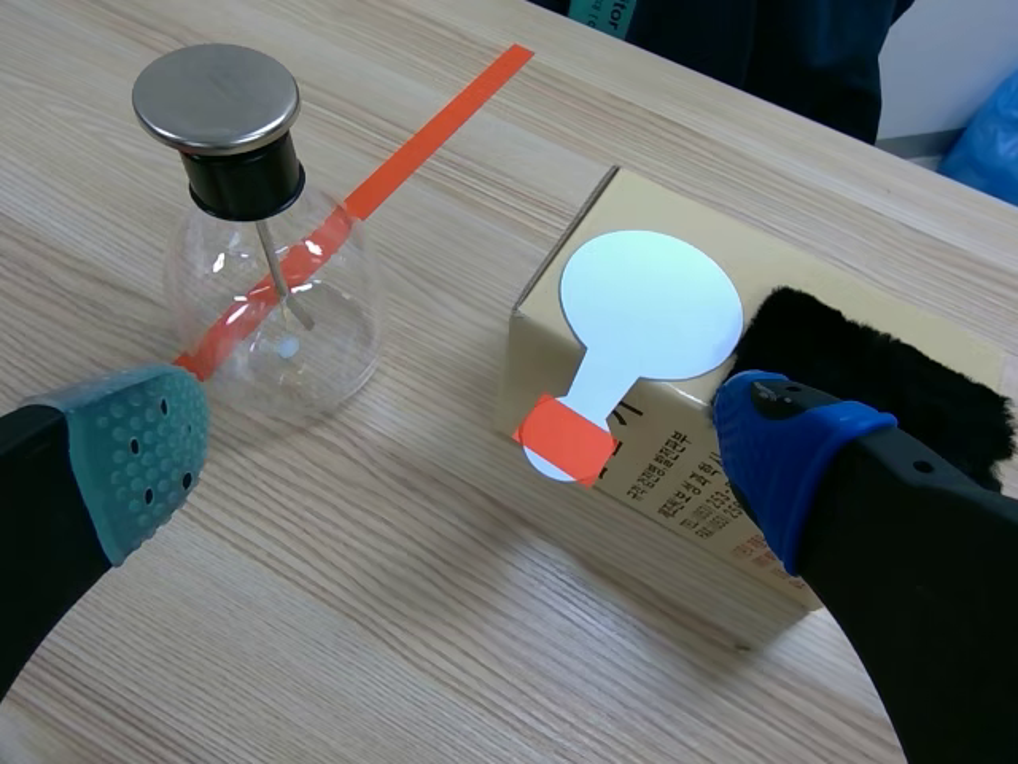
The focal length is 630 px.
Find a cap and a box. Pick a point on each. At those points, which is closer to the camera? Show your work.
Cap: pixel (220, 104), depth ≈ 19.9 cm
Box: pixel (662, 473), depth ≈ 26.1 cm
Depths: 19.9 < 26.1
Answer: cap
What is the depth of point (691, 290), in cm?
24.7
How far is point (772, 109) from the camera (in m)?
0.49
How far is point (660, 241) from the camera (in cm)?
25.8
